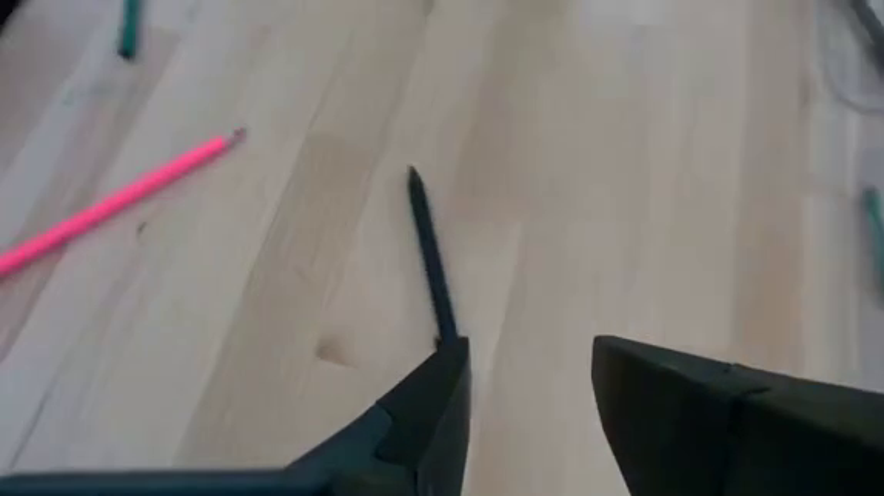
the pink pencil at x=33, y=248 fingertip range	0.292 m.
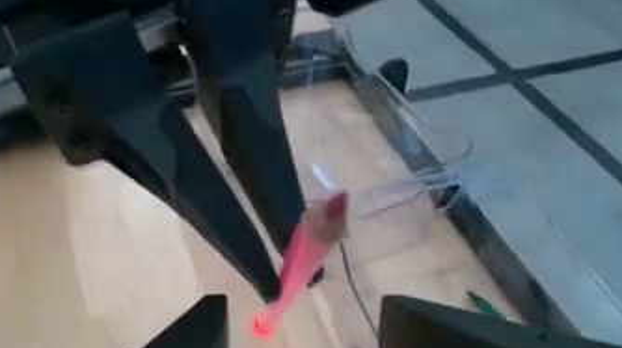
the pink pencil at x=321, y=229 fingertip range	0.019 m.
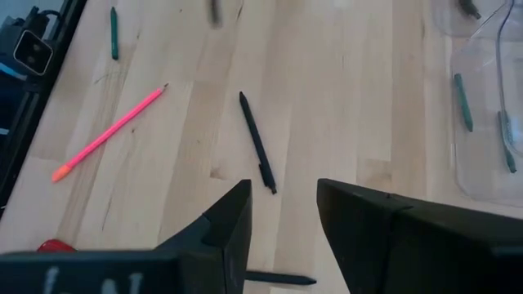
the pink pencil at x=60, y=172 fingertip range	0.340 m.
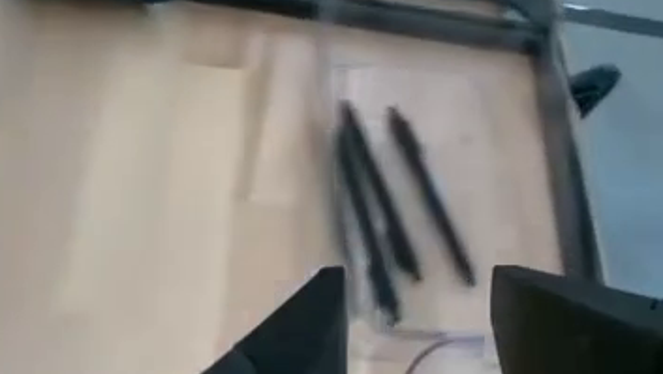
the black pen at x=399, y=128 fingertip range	0.364 m.
